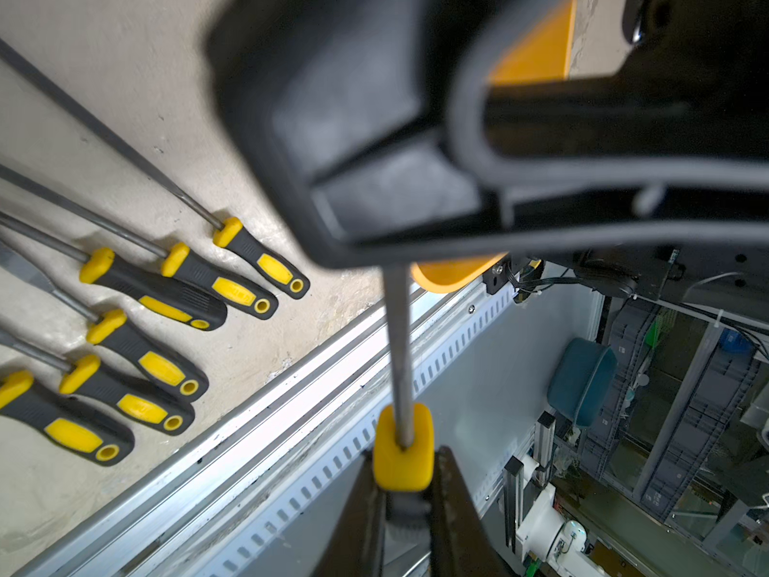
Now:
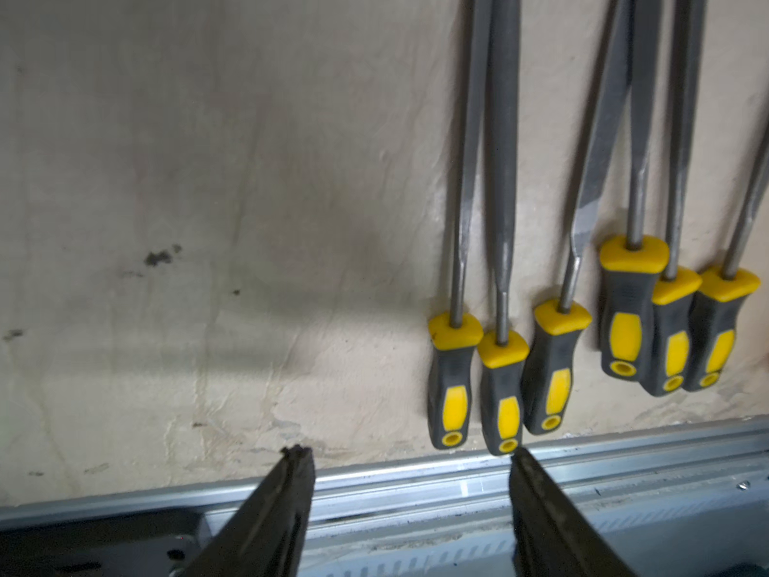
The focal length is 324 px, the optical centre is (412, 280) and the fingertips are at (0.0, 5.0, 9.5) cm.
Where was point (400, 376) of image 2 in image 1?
[23, 444]
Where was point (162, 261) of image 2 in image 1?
out of view
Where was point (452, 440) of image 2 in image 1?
[111, 453]
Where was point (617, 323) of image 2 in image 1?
[148, 303]
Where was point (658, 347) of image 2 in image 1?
[213, 294]
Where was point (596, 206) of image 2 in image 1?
[21, 258]
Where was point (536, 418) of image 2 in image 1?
[173, 392]
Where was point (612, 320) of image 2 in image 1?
[144, 303]
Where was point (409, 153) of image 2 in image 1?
out of view
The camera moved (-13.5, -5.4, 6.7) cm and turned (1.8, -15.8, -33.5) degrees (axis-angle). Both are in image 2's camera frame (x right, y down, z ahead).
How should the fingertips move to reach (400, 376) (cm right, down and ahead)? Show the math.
In image 1: (23, 444)
Lens distortion: small
With the camera's turn undone = (23, 444) rotated by (-1.8, 15.8, 33.5) degrees = (167, 250)
Shift in x = 167 − 400 = -233 px
Pixels from centre = 167 − 412 = -245 px
Depth = (focal length × move right − pixels from centre × move ahead) / shift = (324 × (-13.5) − (-245) × 6.7) / (-233) = (-4374 − (-1641.5)) / (-233) = -2732.5 / (-233) = 11.7 cm
Right of the camera ≈ -0.4 cm
Down from the camera ≈ 3.2 cm
From the fingertips = (right, down, depth) − fingertips = (-0.4, 3.2, 11.7) − (0.0, 5.0, 9.5) = (-0.4, -1.8, 2.2) cm
Between the fingers? no
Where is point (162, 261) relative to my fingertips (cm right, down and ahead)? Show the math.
In image 1: out of view, so can't triangulate
Estimated depth ≈ 8.0 cm
Right of the camera = (x − centre x) × depth / focal length = (162 − 412) × 8.0 / 324 = -6.2 cm
Down from the camera = (y − centre y) × depth / focal length = (261 − 280) × 8.0 / 324 = -0.5 cm
From the fingertips = (right, down, depth) − fingertips = (-6.2, -0.5, 8.0) − (0.0, 5.0, 9.5) = (-6.2, -5.5, -1.5) cm
Between the fingers? no
